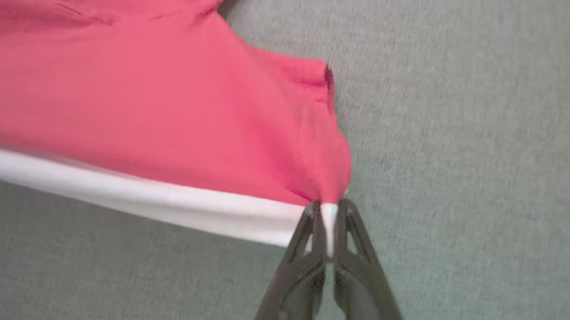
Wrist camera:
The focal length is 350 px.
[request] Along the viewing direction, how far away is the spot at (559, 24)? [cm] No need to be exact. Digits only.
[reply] 23
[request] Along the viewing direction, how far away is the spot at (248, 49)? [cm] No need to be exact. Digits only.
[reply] 23
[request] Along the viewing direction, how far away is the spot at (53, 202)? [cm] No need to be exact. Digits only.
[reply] 23
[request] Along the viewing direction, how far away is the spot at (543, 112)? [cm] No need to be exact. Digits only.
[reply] 20
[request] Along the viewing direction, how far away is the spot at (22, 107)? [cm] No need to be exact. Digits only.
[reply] 23
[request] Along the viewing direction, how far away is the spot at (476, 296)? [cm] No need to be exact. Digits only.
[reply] 17
